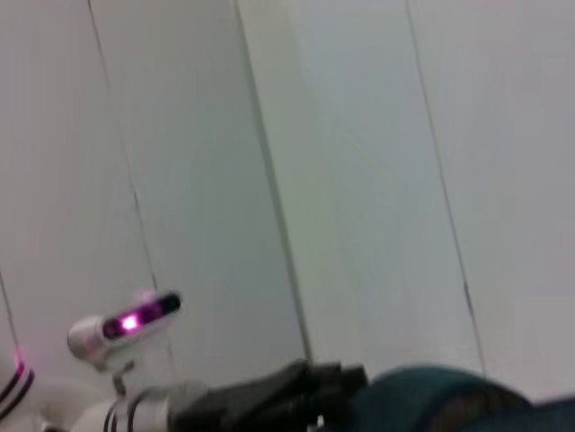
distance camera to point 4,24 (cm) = 123.7
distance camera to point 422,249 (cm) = 75.6
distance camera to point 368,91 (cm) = 79.0
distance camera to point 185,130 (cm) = 129.4
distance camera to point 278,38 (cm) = 105.5
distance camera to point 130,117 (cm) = 127.6
